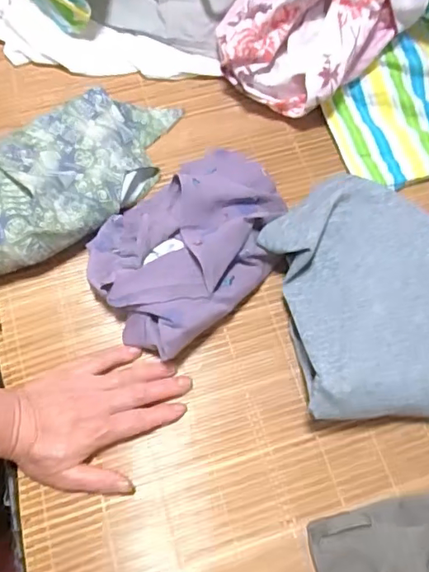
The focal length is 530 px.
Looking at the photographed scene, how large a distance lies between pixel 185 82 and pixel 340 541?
508mm

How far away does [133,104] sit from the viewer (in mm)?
601

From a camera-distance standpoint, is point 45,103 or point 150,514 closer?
point 150,514

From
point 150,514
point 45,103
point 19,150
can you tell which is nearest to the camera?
point 150,514

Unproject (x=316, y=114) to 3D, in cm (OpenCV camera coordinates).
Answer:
(12.2, -20.7, 62.7)

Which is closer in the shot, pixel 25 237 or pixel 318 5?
pixel 25 237

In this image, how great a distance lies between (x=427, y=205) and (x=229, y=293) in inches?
10.17

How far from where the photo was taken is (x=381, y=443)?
0.508 meters

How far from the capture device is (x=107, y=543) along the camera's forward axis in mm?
464

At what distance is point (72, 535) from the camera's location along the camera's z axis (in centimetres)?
46.6

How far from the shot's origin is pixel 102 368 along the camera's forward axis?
0.502 metres

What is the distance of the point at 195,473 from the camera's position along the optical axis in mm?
490

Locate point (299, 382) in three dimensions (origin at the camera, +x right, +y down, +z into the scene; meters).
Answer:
(0.080, 0.090, 0.520)

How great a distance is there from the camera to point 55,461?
46.0 centimetres

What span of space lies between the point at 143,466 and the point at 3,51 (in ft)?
1.704

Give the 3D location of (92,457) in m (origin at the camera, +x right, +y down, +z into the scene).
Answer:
(-0.110, 0.151, 0.484)

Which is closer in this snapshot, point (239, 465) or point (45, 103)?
point (239, 465)

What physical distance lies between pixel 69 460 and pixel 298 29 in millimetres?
512

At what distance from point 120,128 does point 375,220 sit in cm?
28.9

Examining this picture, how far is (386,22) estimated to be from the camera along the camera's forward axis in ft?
1.931

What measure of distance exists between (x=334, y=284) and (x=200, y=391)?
0.529 ft

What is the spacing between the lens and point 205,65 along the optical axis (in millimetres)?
626

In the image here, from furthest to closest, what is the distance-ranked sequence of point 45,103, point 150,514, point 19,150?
point 45,103, point 19,150, point 150,514
